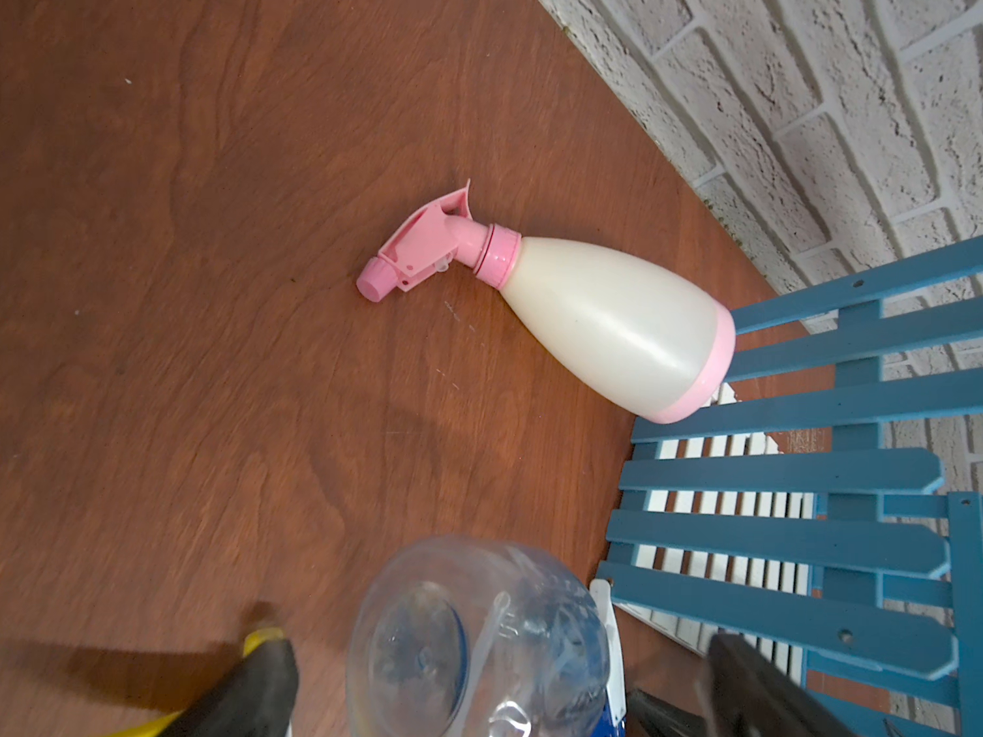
Q1. If I want the fingers aimed exactly at the cream-pink bottle at x=620, y=319, how do I shift them without going forward? A rough figure will do. Answer in a sentence.
A1. It needs 6 cm right and 2 cm up.

Q2. How far away from the viewer does the cream-pink bottle at x=620, y=319 sit? A rough figure will do. Tell me briefly.
A2. About 24 cm from the camera.

